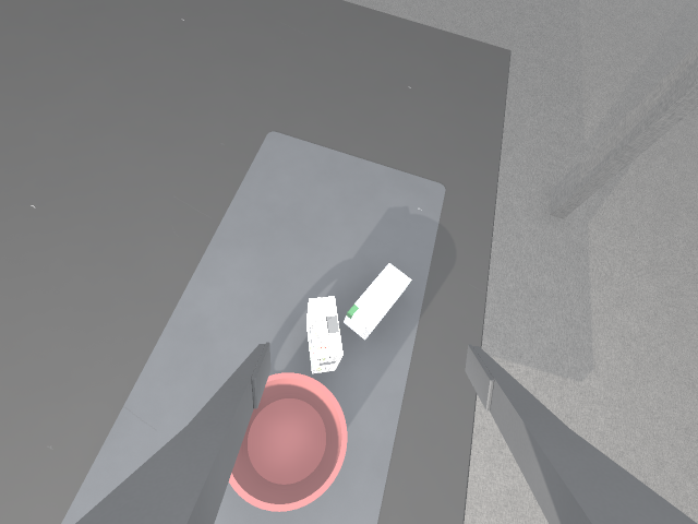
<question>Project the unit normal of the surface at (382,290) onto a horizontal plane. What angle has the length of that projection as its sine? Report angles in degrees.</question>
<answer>0</answer>
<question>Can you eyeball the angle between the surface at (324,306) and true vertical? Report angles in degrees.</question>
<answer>90</answer>
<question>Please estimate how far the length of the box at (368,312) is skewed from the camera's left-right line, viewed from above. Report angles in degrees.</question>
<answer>52</answer>
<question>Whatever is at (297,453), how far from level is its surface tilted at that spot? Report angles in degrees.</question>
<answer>0</answer>
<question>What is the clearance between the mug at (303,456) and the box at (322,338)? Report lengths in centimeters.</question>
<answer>2.0</answer>
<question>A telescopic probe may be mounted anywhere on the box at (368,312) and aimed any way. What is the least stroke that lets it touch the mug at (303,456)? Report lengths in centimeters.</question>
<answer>7.7</answer>
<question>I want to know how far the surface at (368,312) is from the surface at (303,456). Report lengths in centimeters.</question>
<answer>13.7</answer>
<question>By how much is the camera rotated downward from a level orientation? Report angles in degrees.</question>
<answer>63</answer>
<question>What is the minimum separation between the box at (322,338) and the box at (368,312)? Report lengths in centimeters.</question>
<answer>1.5</answer>
